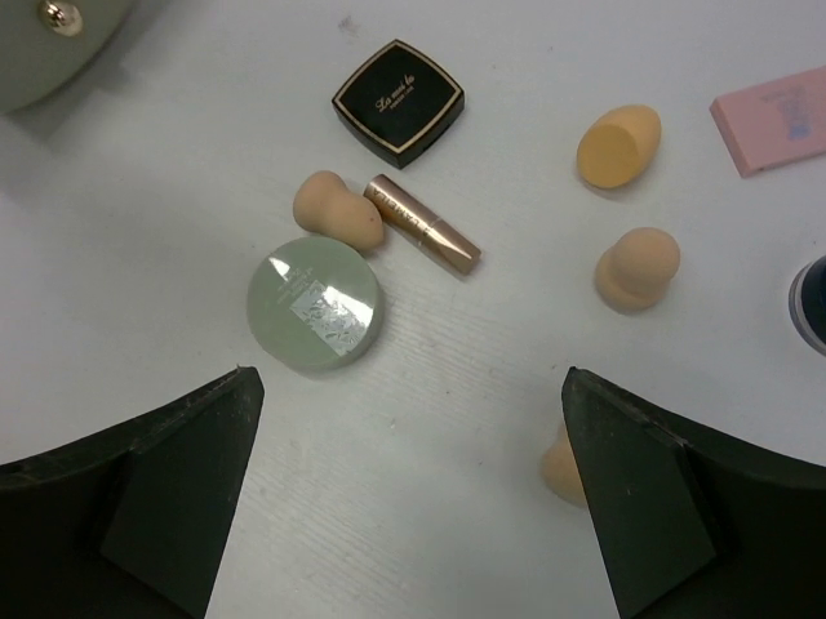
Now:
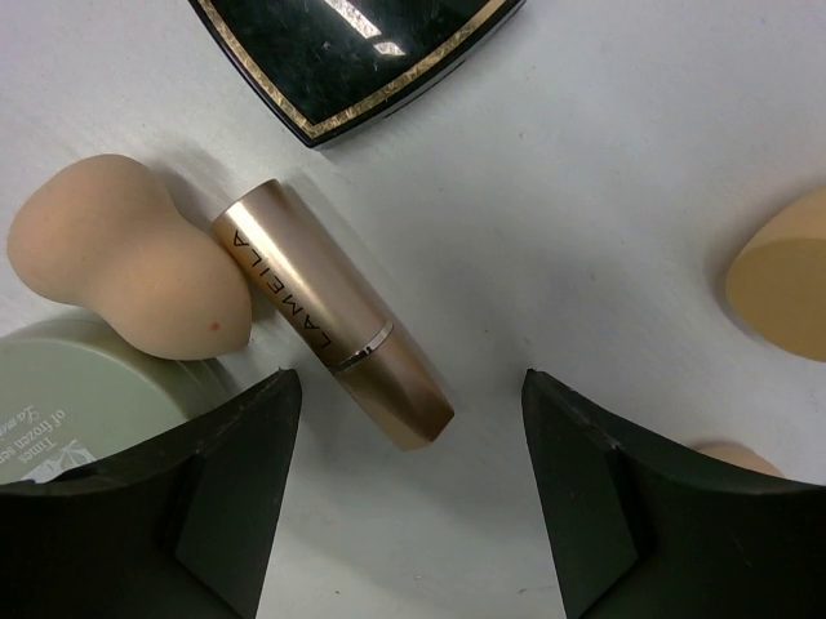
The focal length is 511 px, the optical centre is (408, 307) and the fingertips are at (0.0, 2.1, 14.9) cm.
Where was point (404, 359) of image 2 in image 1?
[444, 234]
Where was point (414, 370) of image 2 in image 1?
[449, 238]
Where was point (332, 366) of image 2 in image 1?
[417, 238]
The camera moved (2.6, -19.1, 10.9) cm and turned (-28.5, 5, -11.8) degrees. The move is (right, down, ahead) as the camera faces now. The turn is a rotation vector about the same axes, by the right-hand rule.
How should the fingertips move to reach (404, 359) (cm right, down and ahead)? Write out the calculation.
Same point in image 1: (444, 234)
Lens distortion: small
With the camera's turn undone = (444, 234) rotated by (28.5, -5, 11.8) degrees = (450, -63)
Parallax in y = -63 − 359 = -422 px
Pixels from centre = -63 − 307 = -370 px
Depth = (focal length × move down − pixels from centre × move ahead) / parallax = (511 × (-19.1) − (-370) × 10.9) / (-422) = (-9760.1 − (-4033)) / (-422) = -5727.1 / (-422) = 13.6 cm
Right of the camera = (x − centre x) × depth / focal length = (404 − 408) × 13.6 / 511 = -0.1 cm
Down from the camera = (y − centre y) × depth / focal length = (359 − 307) × 13.6 / 511 = 1.4 cm
Offset = (right, down, depth) − fingertips = (-0.1, 1.4, 13.6) − (0.0, 2.1, 14.9) = (-0.1, -0.7, -1.3) cm
Between the fingers? maybe
